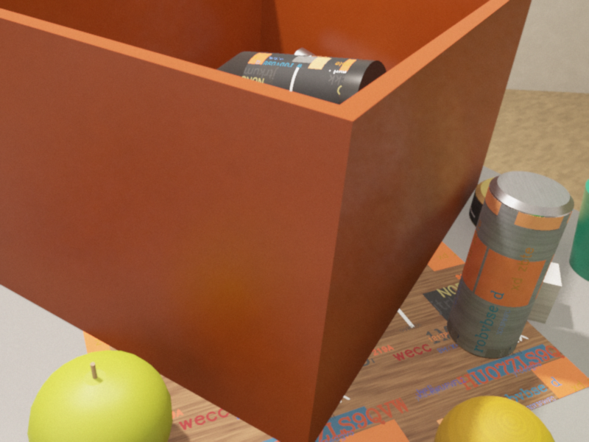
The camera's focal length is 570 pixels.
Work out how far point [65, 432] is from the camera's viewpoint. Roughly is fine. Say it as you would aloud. two hundred seventy-eight millimetres
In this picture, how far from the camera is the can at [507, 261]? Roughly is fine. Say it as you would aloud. three hundred sixty-eight millimetres
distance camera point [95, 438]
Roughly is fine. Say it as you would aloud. two hundred seventy-eight millimetres
